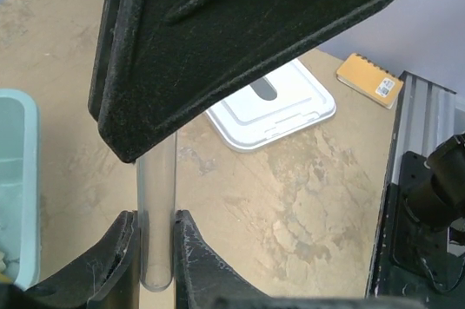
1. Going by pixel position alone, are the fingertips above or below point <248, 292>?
Above
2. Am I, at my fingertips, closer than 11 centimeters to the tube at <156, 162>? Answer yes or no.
Yes
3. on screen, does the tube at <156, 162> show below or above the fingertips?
Above
